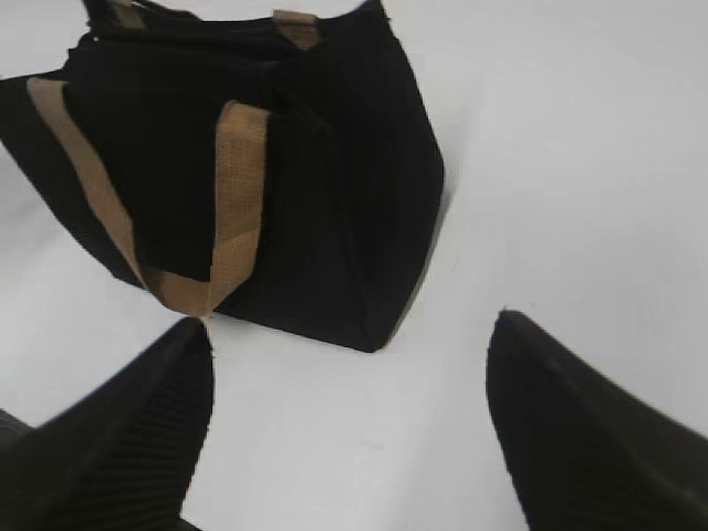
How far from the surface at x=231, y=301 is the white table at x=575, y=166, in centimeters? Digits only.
27.2
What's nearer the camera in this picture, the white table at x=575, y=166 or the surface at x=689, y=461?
surface at x=689, y=461
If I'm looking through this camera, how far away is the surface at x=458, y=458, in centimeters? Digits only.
32.6
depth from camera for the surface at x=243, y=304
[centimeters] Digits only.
35.4
